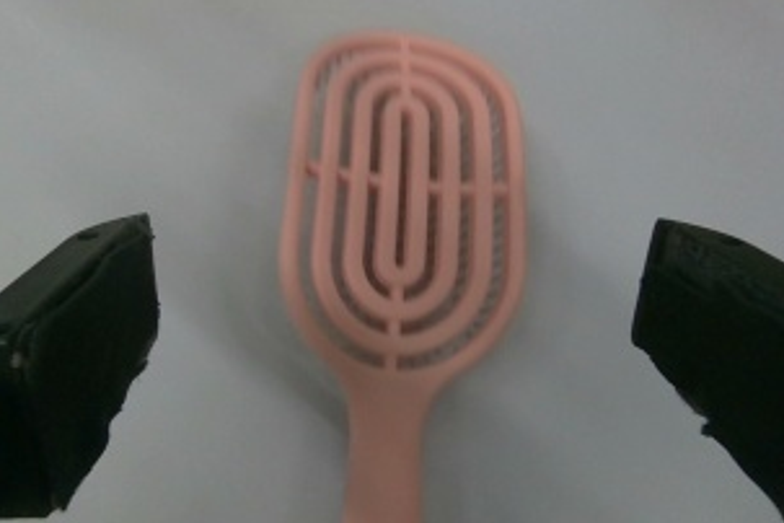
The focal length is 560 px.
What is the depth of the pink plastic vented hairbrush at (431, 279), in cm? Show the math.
Actual size ≈ 7.0 cm
Edges: (283, 279), (523, 279)
Size in pixels = 523 − 283 = 240 px
Depth = focal length × actual size ÷ size in pixels = 560 × 7.0 ÷ 240 = 16.3 cm
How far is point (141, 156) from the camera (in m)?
0.20
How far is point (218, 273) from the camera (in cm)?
19.0
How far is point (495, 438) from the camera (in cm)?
18.3
